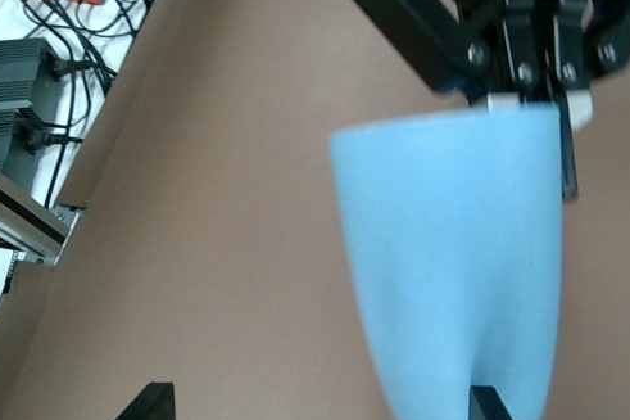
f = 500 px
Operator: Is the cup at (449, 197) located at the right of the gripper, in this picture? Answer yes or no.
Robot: yes
